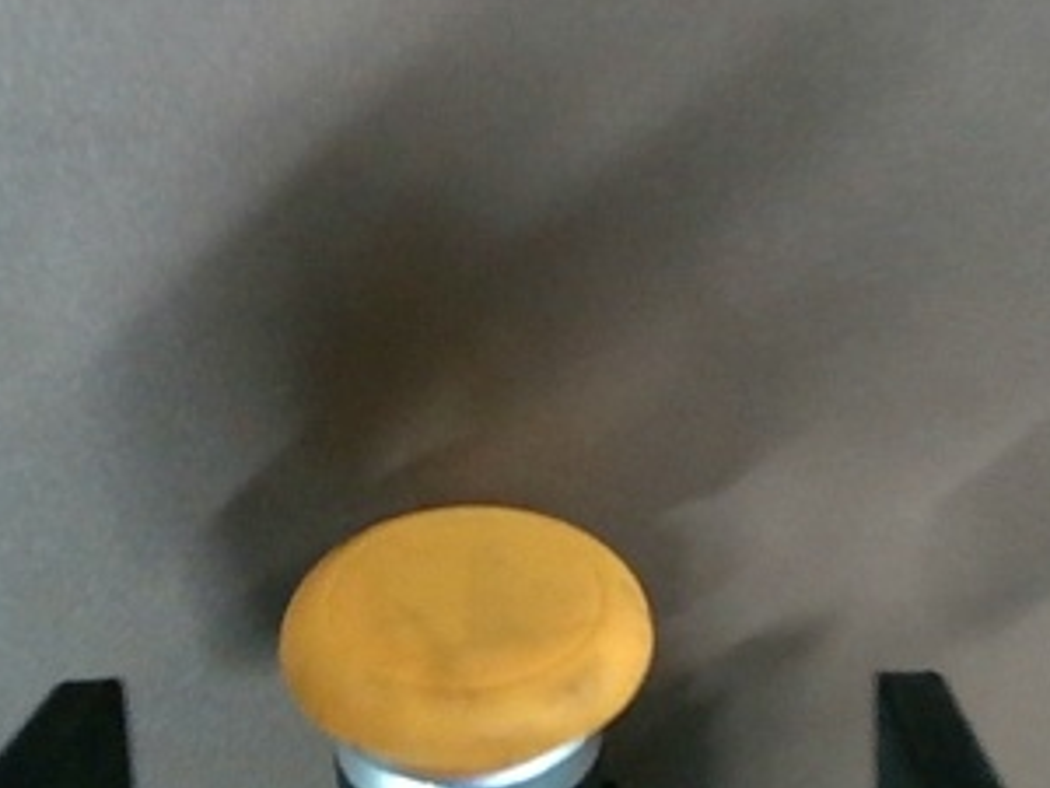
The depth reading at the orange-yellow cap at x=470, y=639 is 0.14 metres.
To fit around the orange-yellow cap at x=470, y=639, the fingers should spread 0.04 metres.
